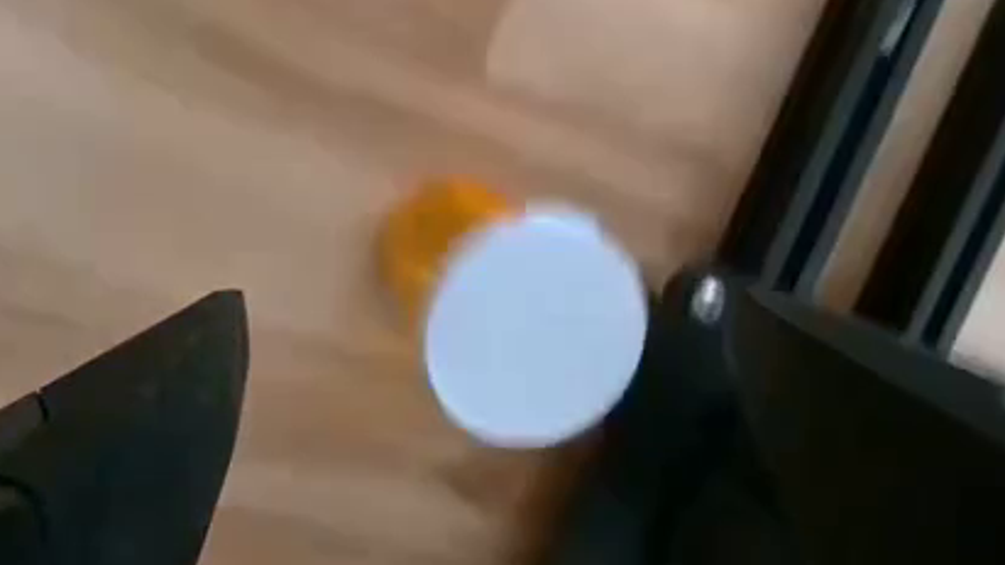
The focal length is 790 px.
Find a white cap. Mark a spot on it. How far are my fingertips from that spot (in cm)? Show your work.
Where the fingertips would meet: pixel (501, 317), depth ≈ 10.9 cm
White cap: pixel (536, 319), depth ≈ 16.0 cm
Forward = object depth − fingertip depth = 16.0 − 10.9 = 5.1 cm
Right of the fingertips ≈ 1.2 cm
Down from the fingertips ≈ 0.9 cm
Total distance = √(forward² + right² + down²) = √(5.1² + 1.2² + 0.9²) = 5.3 cm
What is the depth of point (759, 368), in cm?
9.7
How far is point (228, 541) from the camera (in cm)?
22.8
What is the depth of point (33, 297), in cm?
20.2
